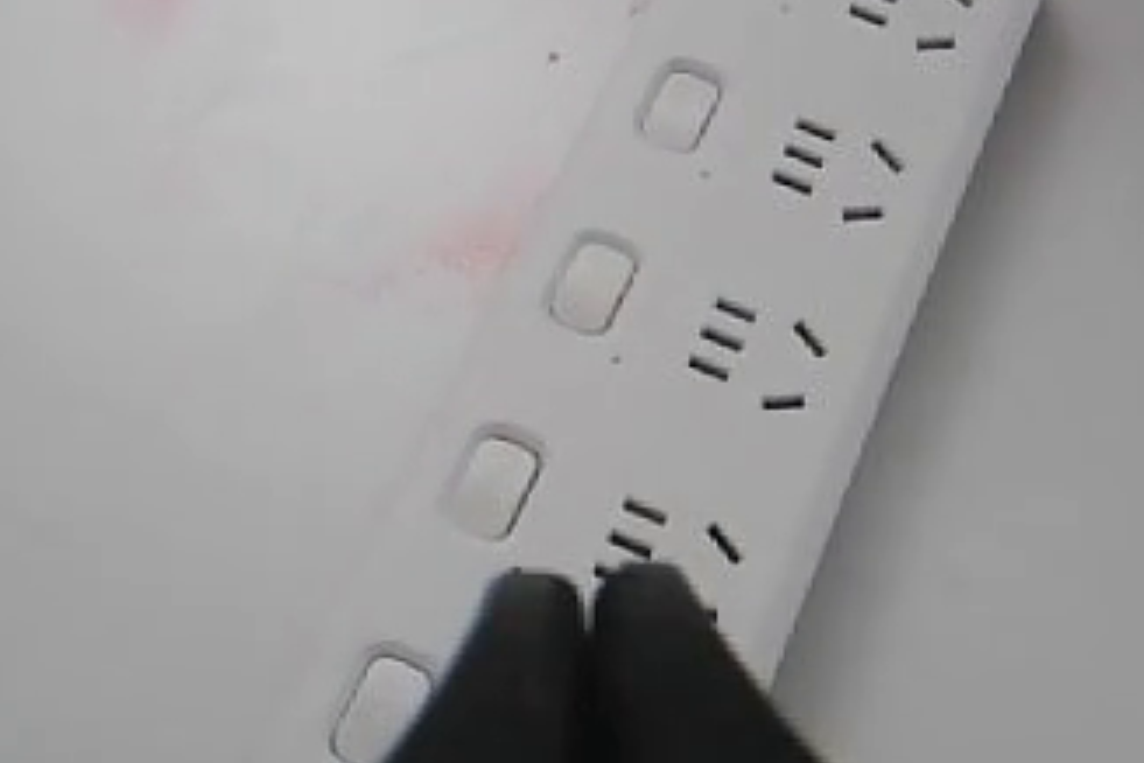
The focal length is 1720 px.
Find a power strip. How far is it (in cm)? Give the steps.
Pixel: (673, 379)
Edge pixels: (502, 284), (851, 463)
Size in pixels = √((851 − 502)² + (463 − 284)²) = 392 px
Real size ≈ 6.7 cm
Distance from the camera = focal length × real size / size in pixels = 1720 × 6.7 / 392 = 29.4 cm
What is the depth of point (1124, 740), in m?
0.307
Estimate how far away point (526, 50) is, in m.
0.363
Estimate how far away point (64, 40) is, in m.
0.357
